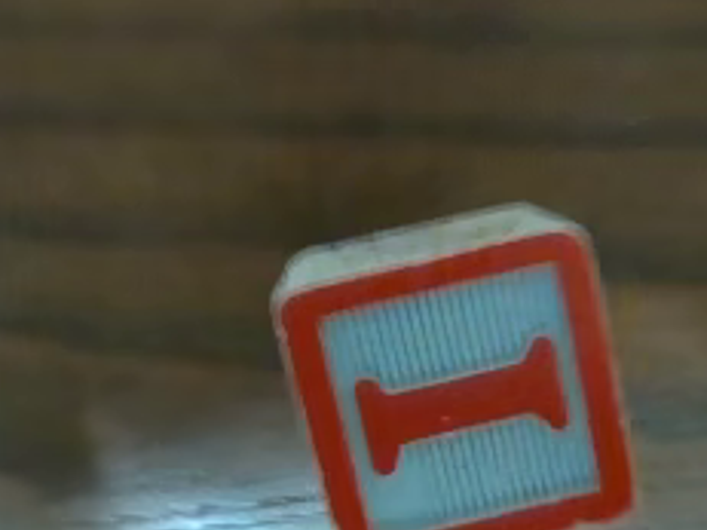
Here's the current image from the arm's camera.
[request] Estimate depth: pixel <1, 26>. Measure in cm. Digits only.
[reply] 11.8
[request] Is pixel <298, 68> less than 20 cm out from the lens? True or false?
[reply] true
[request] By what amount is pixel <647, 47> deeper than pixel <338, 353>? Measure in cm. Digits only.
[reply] 2.8
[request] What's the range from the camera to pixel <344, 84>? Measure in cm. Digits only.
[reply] 11.8
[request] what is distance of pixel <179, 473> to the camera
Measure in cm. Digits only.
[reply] 12.4
